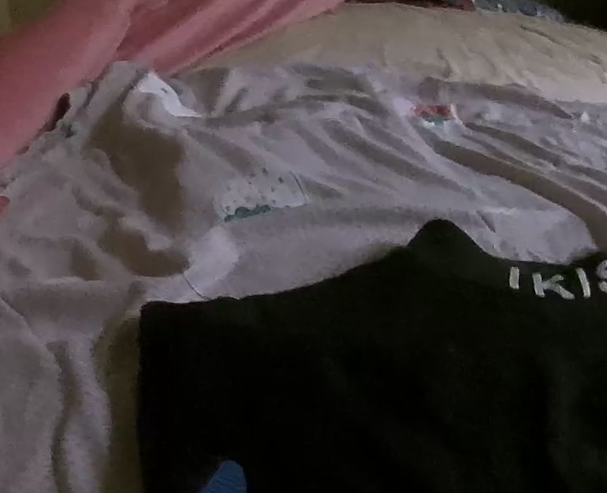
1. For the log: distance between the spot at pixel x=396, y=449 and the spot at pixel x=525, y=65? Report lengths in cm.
81.8 cm
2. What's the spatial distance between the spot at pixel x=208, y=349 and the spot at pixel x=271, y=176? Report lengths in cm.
16.9 cm
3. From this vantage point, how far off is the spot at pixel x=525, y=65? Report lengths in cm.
77.2 cm
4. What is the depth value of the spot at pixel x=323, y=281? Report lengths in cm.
23.6 cm
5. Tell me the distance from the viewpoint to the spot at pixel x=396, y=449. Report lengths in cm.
15.3 cm
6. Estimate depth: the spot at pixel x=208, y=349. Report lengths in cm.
18.8 cm
